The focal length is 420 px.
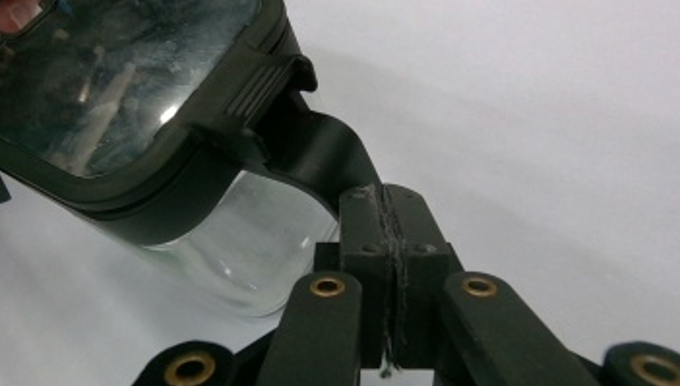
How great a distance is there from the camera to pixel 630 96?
0.545 ft

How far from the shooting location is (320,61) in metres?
0.229

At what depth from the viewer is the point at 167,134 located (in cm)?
9.8

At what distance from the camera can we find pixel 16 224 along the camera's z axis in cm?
22.4

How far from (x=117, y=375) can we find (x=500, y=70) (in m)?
0.205

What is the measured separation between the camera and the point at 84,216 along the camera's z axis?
0.099 meters

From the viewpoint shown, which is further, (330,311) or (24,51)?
(24,51)

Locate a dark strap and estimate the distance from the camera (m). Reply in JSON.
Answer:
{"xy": [326, 156], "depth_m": 0.086}

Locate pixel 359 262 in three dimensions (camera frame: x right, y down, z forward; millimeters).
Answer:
(4, 13, 76)

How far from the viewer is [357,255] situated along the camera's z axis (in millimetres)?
76

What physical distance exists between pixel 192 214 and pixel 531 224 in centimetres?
11.4

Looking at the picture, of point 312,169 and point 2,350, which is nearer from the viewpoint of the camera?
point 312,169

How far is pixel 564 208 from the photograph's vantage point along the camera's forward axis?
14.9cm

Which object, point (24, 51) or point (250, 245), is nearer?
point (24, 51)

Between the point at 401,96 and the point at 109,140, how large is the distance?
0.133 m

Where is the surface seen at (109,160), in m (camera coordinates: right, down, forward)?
(-0.054, -0.008, 0.099)

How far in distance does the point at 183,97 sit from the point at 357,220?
0.053 m

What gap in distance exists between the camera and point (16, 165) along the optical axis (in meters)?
0.106
